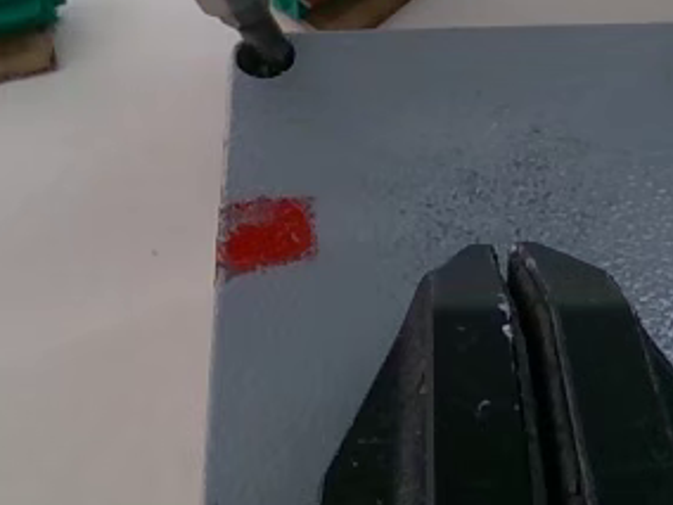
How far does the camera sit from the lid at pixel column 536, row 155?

Around 11.3 cm.

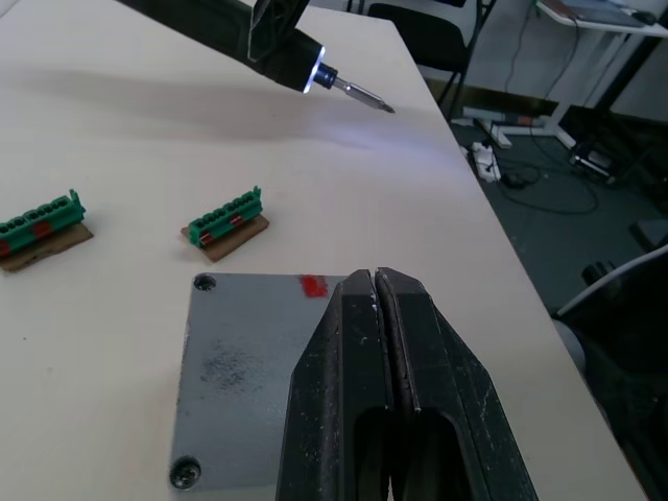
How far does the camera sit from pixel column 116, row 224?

Around 21.5 cm.

